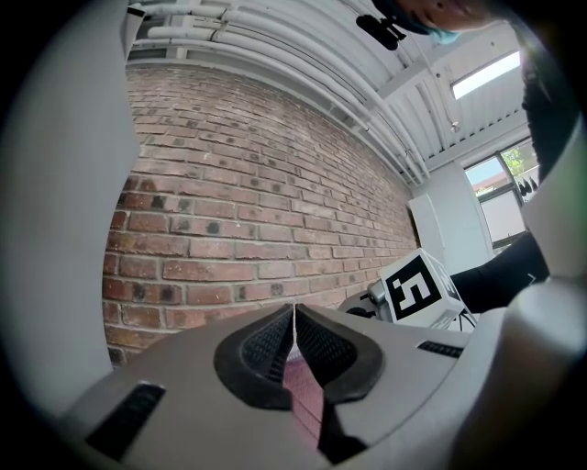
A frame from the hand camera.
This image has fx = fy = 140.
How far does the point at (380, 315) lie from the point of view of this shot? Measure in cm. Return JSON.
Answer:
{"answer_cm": 14.6}
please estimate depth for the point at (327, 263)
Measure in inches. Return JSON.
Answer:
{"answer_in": 20.8}
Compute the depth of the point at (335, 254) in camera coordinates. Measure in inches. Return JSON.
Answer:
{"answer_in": 22.2}
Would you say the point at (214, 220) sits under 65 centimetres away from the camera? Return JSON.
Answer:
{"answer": true}
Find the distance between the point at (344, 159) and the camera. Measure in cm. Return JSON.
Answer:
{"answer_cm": 88.8}
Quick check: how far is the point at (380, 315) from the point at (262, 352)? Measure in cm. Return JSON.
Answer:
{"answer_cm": 15.6}
